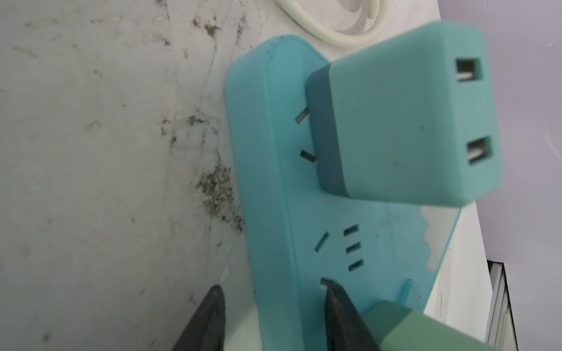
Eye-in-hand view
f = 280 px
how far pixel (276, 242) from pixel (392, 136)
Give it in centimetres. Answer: Around 5.1 cm
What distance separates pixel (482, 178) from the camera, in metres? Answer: Around 0.066 m
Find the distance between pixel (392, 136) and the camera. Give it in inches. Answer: Around 2.7 in
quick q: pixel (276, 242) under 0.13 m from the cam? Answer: Yes
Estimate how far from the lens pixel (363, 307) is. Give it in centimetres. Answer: Around 11.2 cm
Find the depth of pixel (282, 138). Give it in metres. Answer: Around 0.089 m
